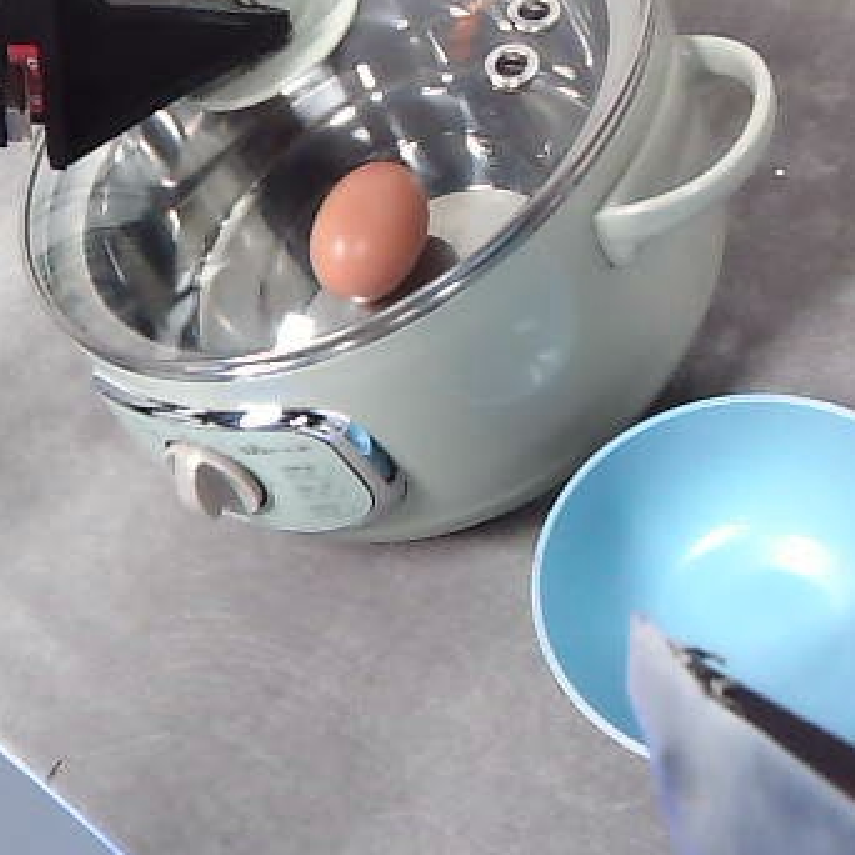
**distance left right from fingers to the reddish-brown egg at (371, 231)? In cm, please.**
Right by 3.1cm

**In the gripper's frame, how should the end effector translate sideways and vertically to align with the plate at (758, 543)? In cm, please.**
Right by 15.3cm, then down by 8.8cm

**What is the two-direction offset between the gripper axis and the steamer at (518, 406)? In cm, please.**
Right by 7.4cm, then down by 4.4cm

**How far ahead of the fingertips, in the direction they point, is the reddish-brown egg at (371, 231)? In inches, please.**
12.1in

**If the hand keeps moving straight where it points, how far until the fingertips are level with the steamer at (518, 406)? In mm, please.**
224mm

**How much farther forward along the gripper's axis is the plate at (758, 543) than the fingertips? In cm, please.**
21.6cm

